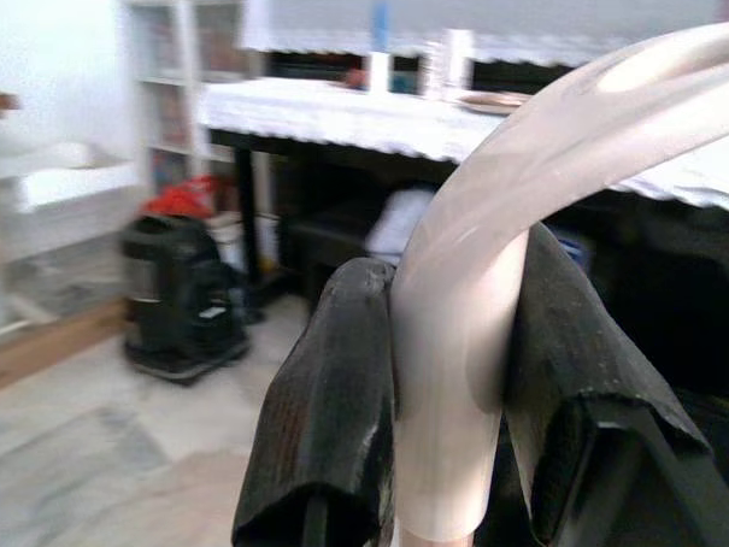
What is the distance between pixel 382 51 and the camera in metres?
1.185

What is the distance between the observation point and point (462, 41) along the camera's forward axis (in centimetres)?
114.6

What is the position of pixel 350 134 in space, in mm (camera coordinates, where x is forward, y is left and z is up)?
(1000, 30, 286)

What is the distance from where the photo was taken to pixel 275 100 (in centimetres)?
102.7

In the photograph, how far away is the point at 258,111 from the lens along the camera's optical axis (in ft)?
3.465

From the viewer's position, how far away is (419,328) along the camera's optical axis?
75mm

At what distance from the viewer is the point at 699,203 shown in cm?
82.3

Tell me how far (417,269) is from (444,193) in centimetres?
1.2

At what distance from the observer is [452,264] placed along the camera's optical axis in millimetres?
67

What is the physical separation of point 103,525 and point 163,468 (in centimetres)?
13.2

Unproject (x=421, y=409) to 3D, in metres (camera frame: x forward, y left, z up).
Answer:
(0.084, -0.010, -0.023)

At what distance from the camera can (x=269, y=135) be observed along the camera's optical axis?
1.089 m

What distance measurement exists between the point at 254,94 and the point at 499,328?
42.35 inches

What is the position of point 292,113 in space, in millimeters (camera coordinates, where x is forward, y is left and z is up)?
(1025, 153, 337)

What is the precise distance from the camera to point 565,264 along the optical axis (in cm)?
7.8

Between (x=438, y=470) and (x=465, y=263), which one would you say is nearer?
(x=465, y=263)

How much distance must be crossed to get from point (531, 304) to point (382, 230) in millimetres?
923

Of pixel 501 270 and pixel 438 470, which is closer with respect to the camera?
pixel 501 270

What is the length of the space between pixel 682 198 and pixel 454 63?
0.581 m

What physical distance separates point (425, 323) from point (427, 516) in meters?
0.051
